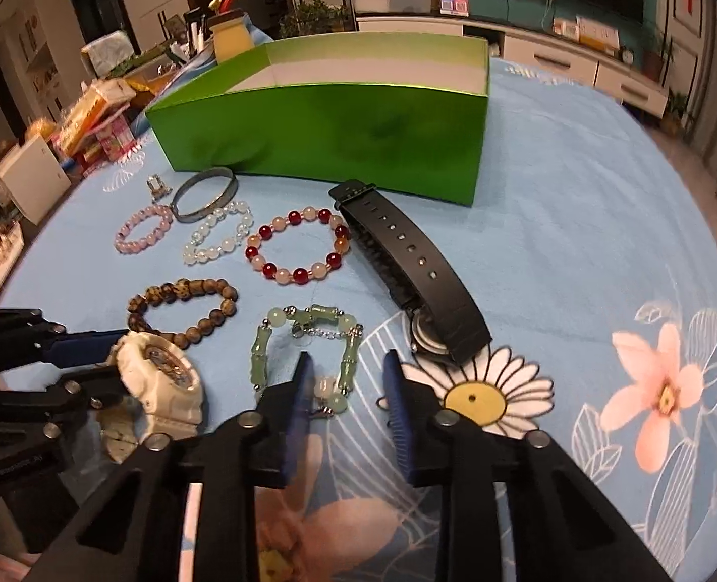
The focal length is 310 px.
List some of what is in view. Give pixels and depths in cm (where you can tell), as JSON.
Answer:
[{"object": "black watch", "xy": [411, 276], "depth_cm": 12.0}, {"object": "jade bracelet", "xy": [310, 344]}]

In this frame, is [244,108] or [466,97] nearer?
[466,97]

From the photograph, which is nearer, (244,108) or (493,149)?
(244,108)

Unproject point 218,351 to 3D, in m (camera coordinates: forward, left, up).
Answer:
(0.142, 0.070, -0.031)

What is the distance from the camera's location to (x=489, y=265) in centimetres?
15.6

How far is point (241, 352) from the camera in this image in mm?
141

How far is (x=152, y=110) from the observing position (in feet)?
0.621

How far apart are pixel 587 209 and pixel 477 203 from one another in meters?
0.090

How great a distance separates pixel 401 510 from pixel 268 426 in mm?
65

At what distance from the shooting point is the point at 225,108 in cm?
17.3

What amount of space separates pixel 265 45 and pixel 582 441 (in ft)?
1.573

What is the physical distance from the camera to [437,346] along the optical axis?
4.87 inches

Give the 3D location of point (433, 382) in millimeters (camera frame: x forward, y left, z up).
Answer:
(125, -32, -39)

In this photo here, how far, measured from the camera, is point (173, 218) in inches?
8.27

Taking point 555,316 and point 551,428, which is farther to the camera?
point 555,316

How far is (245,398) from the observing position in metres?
0.128

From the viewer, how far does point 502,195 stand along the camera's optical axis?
7.29 inches

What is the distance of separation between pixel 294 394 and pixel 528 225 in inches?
6.43
